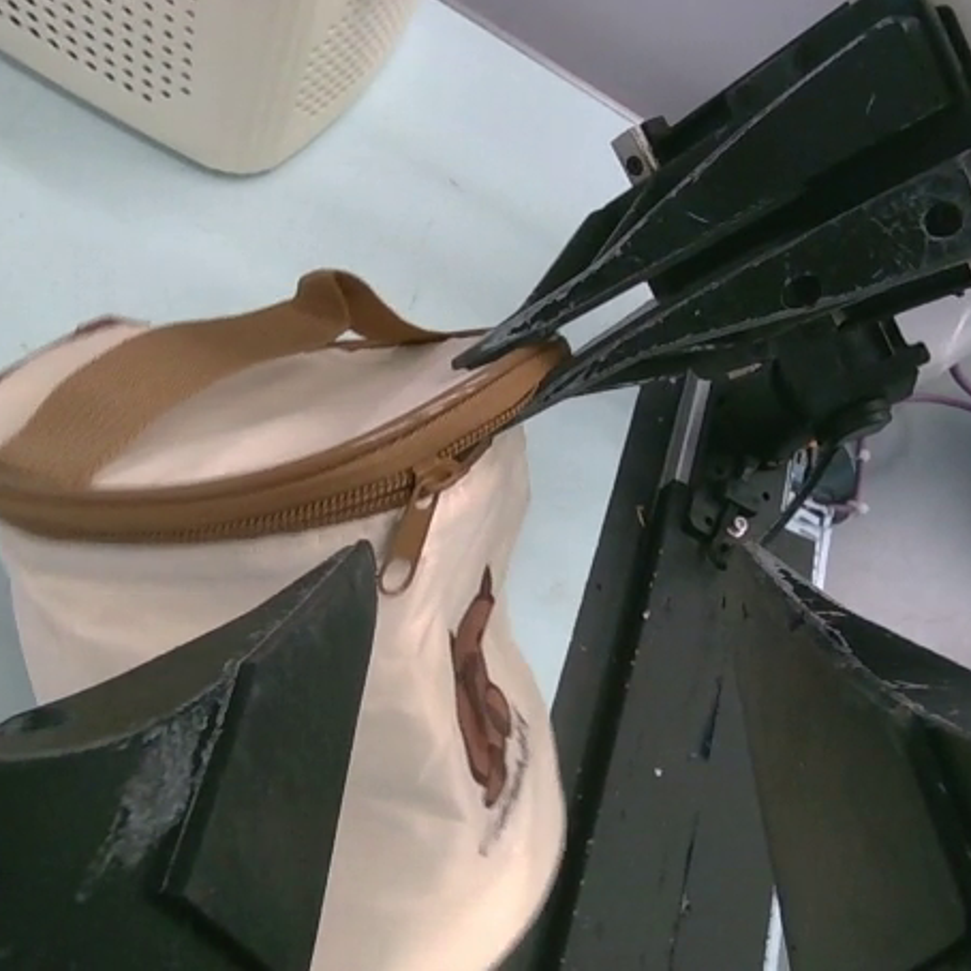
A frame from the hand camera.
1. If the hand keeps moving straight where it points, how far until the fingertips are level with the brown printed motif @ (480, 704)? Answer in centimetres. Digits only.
1.6
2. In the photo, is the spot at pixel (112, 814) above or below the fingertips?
below
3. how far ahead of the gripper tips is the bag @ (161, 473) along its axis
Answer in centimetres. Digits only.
3.6
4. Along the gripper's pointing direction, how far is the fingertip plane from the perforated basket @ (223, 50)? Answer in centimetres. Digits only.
34.0
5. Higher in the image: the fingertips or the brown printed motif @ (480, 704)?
the fingertips
